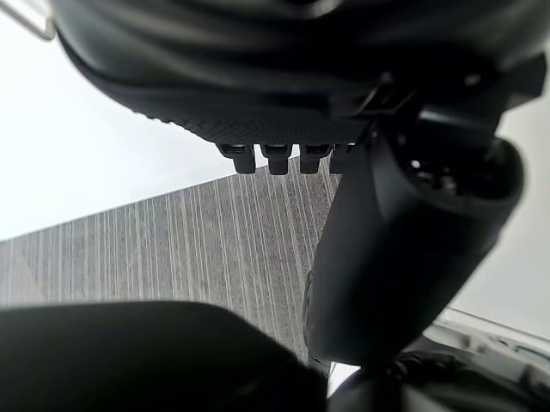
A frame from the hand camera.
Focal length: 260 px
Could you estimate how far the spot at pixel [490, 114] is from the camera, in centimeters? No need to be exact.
5 cm.
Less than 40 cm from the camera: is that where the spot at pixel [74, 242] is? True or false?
False.
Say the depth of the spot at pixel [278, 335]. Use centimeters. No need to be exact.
63 cm.
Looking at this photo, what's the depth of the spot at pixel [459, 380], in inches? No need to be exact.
3 in.
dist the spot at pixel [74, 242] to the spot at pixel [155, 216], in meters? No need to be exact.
0.30 m.
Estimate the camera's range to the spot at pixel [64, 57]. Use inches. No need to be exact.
14 in.
